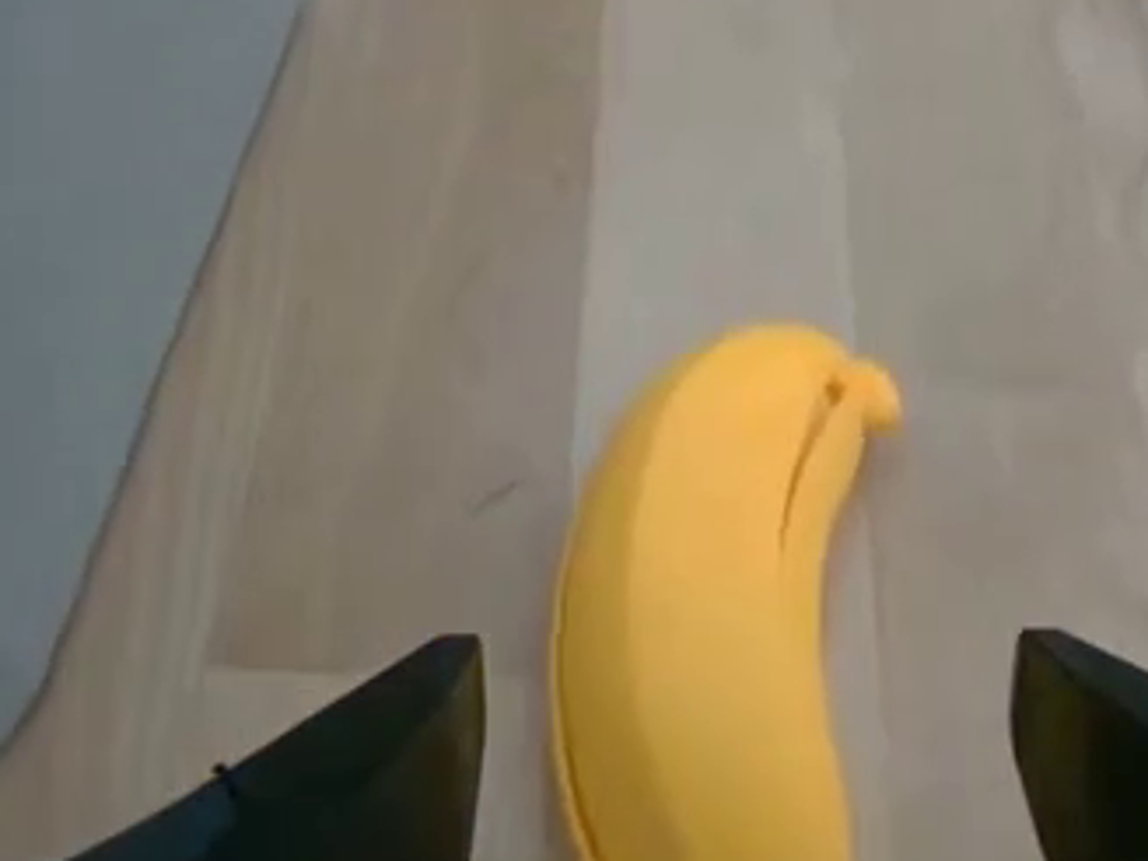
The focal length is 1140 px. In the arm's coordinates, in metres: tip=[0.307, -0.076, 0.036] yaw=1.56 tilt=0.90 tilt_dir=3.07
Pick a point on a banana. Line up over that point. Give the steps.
Banana: at (715, 691)
Spot straight below the gripper: (719, 737)
Gap right in the picture ≈ -0.001 m
Gap up in the picture ≈ 0.005 m
Picture right, in the arm's axes = (cos(yaw), sin(yaw)) = (cos(1.56), sin(1.56)) = (0.011, 1.000)
Picture up, in the arm's axes = (-sin(yaw), cos(yaw)) = (-1.000, 0.011)
Move = gap right × picture right + gap up × picture up = -0.001 × (0.011, 1.000) + 0.005 × (-1.000, 0.011) = (-0.005, -0.001) m
New position = tip + move = (0.307, -0.076) + (-0.005, -0.001) = (0.302, -0.077) m
Distance to move = √((-0.005)² + (-0.001)²) = 0.005 m
Lined up before moving (within 0.02 m)? 0.005 < 0.02, so yes
